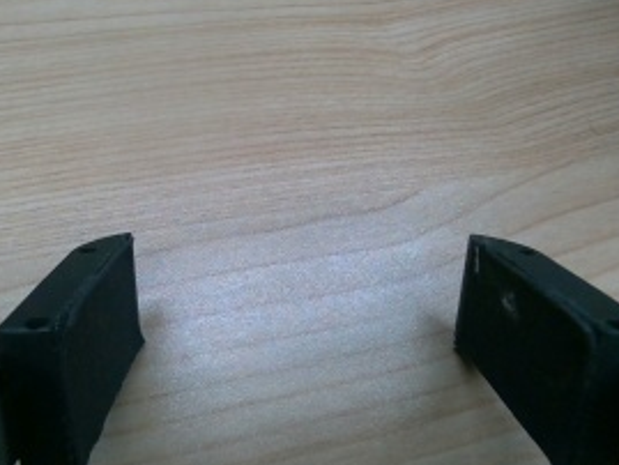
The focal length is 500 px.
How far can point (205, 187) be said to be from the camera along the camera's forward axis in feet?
0.404

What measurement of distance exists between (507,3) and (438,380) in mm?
129

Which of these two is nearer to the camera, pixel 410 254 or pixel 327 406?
pixel 327 406

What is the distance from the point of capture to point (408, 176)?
13.1cm

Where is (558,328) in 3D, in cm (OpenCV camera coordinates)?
(3.3, 1.3, 7.2)

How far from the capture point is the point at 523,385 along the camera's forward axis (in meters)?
0.079

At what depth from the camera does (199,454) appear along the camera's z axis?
91 millimetres

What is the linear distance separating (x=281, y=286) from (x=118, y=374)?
43 mm

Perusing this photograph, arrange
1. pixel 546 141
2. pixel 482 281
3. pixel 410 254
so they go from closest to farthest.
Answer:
pixel 482 281, pixel 410 254, pixel 546 141

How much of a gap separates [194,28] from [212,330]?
98mm

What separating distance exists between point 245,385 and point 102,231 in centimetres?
5.0

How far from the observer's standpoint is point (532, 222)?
5.02 inches

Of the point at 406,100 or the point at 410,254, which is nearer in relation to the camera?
the point at 410,254

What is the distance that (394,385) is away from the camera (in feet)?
0.338

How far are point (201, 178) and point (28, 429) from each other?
7.5 cm

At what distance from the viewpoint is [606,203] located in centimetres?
13.3

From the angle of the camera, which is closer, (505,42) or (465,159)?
(465,159)

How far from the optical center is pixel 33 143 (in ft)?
0.408

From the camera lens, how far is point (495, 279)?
0.279ft

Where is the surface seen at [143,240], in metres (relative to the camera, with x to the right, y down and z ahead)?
(-0.039, 0.002, 0.114)

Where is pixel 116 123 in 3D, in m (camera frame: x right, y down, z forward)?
(-0.052, -0.030, 0.131)

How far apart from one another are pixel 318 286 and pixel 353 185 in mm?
30

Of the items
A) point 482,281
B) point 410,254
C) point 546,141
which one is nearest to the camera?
point 482,281
